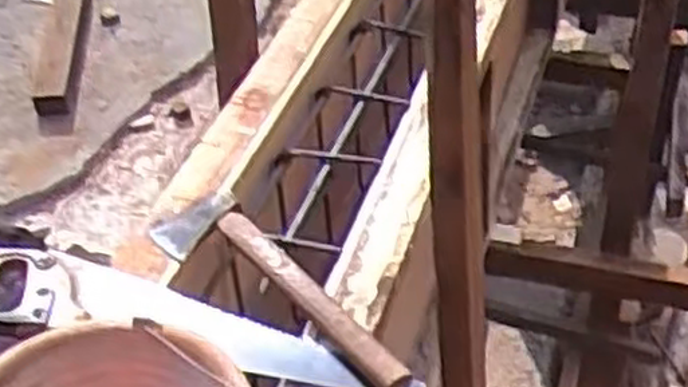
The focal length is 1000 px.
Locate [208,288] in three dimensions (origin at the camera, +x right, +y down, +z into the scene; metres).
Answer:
(-0.144, 0.101, 1.076)

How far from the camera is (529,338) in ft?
6.96

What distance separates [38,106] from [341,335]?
1.12m

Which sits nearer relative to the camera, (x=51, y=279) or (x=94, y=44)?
(x=51, y=279)

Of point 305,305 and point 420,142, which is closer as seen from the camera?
point 305,305

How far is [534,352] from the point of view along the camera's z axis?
2115 mm

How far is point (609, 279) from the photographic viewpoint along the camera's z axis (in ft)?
5.08

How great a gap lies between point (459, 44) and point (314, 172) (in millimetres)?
381

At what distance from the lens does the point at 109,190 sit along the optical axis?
1.78 m

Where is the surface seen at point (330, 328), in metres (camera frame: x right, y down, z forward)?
(-0.013, 0.134, 0.993)

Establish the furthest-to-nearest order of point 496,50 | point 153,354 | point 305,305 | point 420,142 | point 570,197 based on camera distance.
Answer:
point 570,197 > point 496,50 > point 420,142 > point 305,305 > point 153,354

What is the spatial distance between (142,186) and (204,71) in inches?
13.21

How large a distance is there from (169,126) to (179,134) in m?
0.03

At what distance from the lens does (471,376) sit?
122.0 cm

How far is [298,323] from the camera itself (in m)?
1.03

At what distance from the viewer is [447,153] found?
995 millimetres

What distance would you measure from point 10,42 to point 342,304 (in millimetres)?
1326

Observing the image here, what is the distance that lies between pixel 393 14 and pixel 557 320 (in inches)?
24.17

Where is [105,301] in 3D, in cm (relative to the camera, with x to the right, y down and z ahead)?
(-24.5, 11.2, 104.6)

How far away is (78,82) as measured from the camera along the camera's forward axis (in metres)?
1.96

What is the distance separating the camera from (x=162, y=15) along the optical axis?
2113 mm

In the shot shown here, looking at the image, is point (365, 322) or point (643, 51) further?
point (643, 51)

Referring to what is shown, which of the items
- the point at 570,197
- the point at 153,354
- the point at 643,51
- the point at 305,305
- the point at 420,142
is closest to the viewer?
the point at 153,354
